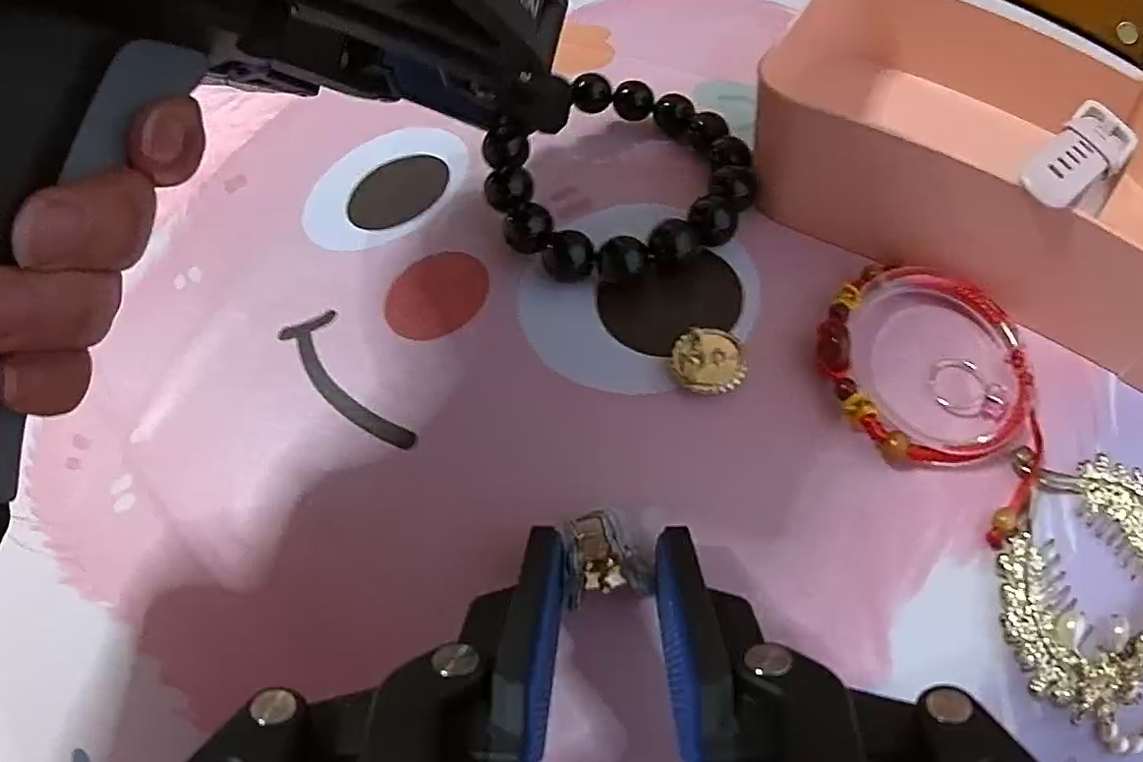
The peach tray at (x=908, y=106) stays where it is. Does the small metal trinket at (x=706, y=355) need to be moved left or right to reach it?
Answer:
Right
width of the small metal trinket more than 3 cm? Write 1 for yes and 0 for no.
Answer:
0
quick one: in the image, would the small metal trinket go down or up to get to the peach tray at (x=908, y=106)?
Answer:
Up
